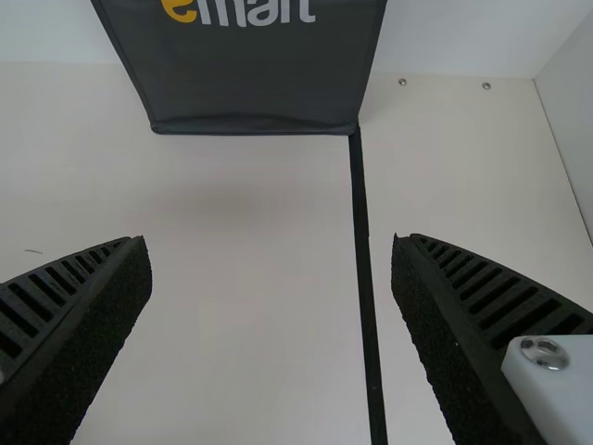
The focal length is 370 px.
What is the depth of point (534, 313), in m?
0.07
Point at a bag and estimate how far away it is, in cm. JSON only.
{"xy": [217, 67], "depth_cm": 41.4}
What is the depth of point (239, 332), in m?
0.41
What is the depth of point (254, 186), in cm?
49.4
